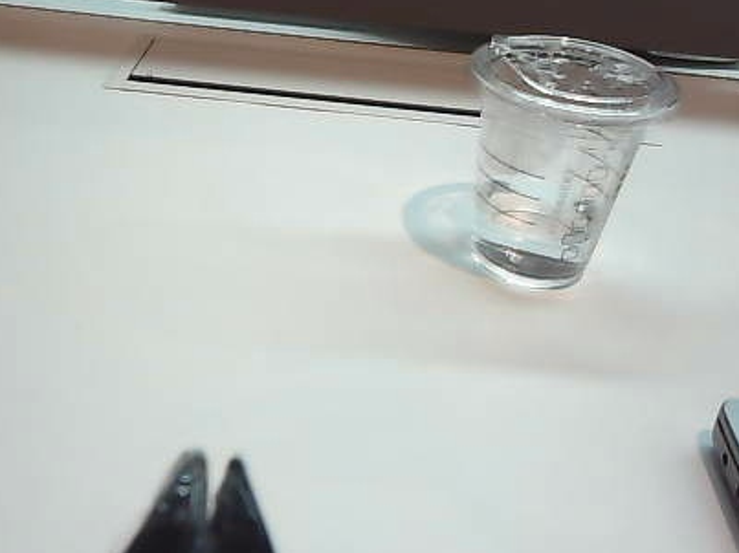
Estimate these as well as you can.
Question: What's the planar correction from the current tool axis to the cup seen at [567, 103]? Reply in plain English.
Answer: The alignment correction needed for the cup seen at [567, 103] in gripper coordinates is 12.7 cm to the right and 7.9 cm down.

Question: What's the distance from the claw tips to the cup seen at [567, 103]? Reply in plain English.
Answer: The fingertips are 30.9 cm from the cup seen at [567, 103].

